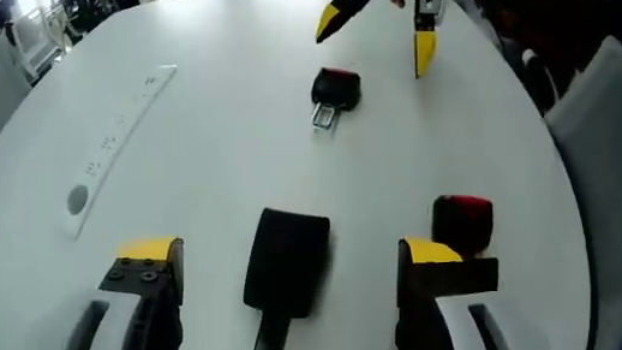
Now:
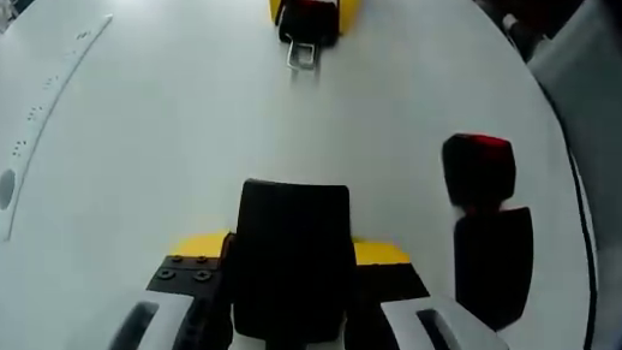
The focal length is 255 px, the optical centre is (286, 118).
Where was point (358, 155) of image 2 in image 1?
[362, 203]
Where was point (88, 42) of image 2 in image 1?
[155, 85]
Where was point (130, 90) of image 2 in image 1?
[194, 135]
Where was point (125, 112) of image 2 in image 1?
[190, 152]
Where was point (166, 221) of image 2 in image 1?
[215, 236]
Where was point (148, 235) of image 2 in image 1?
[201, 243]
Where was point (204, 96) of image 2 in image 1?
[253, 148]
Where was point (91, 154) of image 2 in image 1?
[160, 181]
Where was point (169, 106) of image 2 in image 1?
[226, 152]
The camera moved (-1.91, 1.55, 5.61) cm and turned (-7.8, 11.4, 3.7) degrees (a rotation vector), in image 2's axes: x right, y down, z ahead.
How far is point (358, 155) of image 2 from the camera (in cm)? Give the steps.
Match in image 1: (362, 203)
Lens distortion: too large to triangulate
Estimated depth ≈ 15.3 cm
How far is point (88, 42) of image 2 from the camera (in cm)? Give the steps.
Match in image 1: (155, 85)
Lens distortion: too large to triangulate
Estimated depth ≈ 23.1 cm
